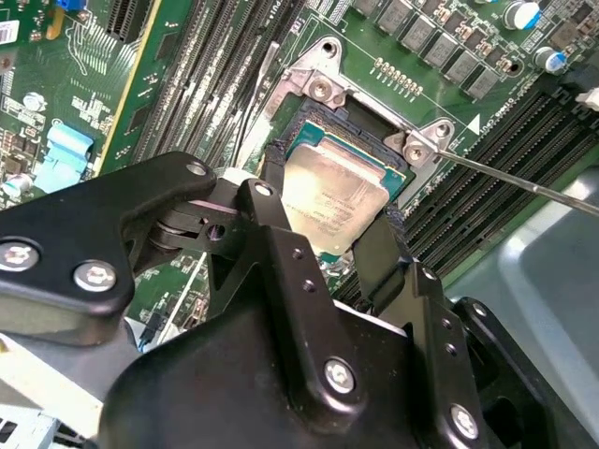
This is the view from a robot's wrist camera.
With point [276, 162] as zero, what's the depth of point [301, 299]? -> Approximately -6.0cm
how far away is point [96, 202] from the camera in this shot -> Approximately 7.5cm
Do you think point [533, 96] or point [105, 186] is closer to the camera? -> Point [105, 186]
